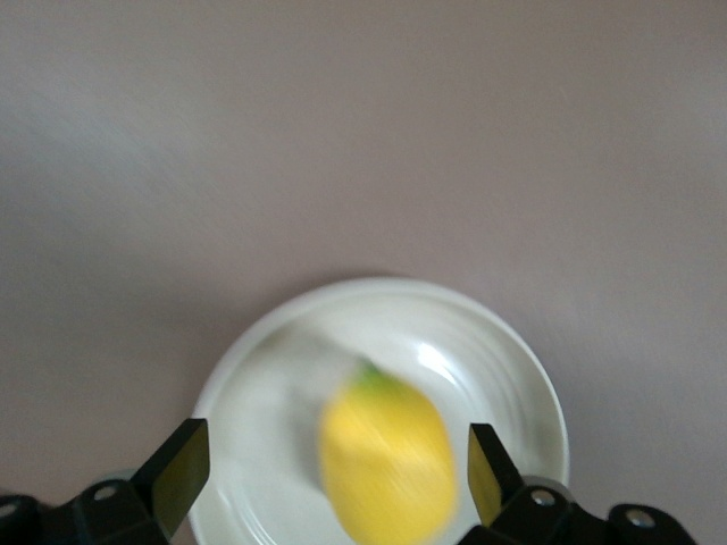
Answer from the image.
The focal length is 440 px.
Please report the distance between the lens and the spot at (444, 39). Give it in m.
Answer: 0.235 m
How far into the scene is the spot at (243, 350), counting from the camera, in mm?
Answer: 217 mm
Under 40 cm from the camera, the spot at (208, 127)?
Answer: Yes
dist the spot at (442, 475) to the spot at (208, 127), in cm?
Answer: 20.0 cm
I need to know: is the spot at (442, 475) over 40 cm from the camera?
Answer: No
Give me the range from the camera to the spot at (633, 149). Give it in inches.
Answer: 9.8 in
